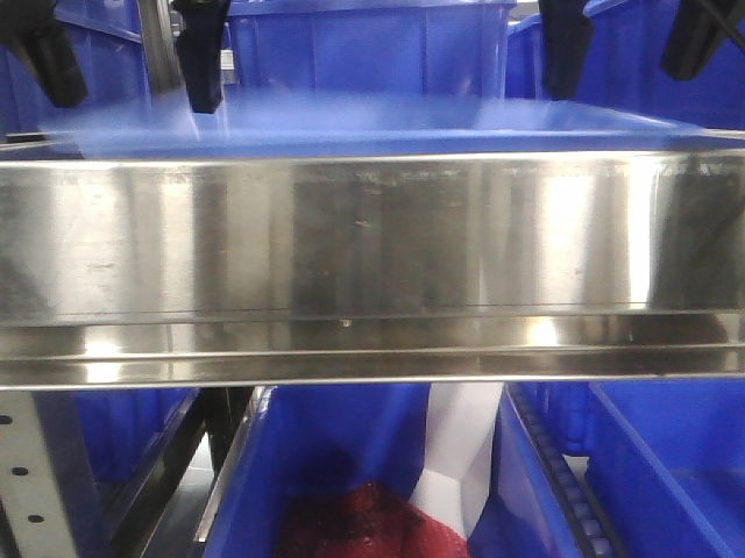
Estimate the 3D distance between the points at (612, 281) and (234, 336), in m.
0.17
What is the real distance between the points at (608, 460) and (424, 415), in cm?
27.5
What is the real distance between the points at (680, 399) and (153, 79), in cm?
100.9
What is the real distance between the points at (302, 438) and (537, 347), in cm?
66.3
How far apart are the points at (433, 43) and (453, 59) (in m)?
0.03
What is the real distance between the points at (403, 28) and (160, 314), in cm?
56.7
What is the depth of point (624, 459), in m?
0.78
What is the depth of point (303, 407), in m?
0.86
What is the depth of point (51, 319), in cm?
24.5
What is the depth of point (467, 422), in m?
0.82
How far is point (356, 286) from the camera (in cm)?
24.2
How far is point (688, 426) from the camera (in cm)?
89.4
